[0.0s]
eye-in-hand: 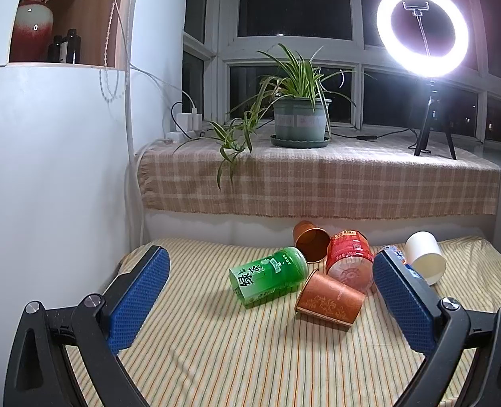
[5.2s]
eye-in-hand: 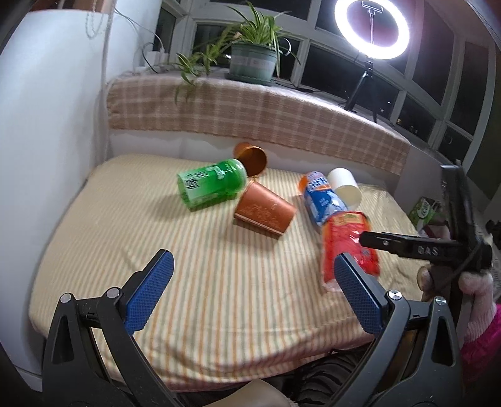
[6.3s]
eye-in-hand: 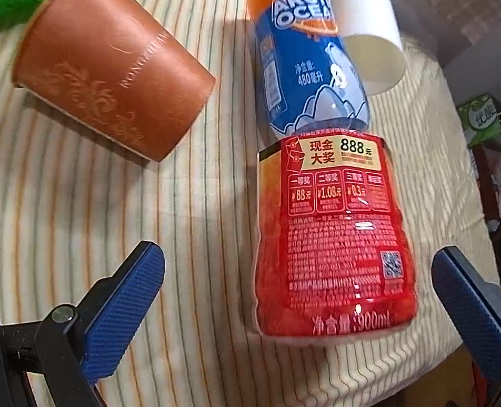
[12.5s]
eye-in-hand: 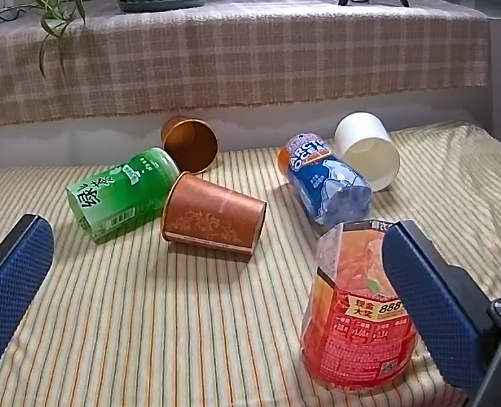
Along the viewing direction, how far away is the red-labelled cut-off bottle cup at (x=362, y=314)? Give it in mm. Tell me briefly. About 214 mm from the camera.
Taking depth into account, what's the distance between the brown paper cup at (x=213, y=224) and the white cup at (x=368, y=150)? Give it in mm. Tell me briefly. Roughly 202 mm in a straight line.
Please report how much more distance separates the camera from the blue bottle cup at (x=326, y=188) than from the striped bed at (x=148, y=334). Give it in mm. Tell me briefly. The blue bottle cup at (x=326, y=188) sits 78 mm further back.
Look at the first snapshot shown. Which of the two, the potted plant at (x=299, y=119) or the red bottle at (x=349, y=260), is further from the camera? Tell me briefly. The farther one is the potted plant.
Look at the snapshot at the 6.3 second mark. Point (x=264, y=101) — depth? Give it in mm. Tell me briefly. I'd say 220 mm.
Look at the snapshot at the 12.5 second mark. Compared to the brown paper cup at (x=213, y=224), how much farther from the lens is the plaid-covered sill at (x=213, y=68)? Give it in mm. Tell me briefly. That's about 161 mm.
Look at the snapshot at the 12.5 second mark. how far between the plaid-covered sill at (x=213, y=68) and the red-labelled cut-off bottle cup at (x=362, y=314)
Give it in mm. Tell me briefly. Somewhere around 403 mm.
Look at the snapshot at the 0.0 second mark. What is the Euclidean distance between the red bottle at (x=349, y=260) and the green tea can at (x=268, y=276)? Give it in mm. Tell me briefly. The distance is about 123 mm.
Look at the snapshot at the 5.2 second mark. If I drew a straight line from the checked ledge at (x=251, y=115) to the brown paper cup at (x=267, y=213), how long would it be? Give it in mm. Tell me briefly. Somewhere around 256 mm.
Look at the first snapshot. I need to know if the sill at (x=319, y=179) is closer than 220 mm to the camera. no
